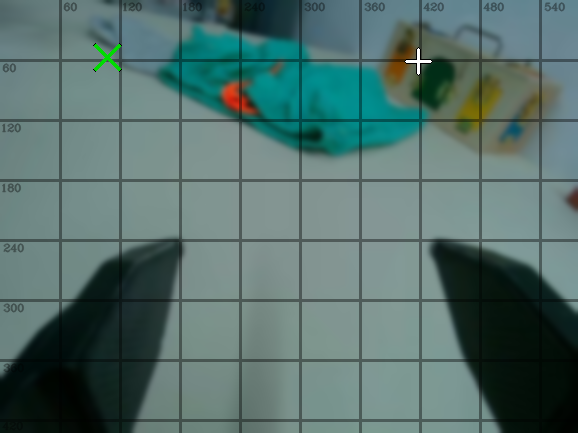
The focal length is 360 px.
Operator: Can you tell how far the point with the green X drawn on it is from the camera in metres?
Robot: Around 0.44 m.
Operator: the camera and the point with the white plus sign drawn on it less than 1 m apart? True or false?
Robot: True.
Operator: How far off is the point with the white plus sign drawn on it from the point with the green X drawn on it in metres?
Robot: Around 0.53 m.
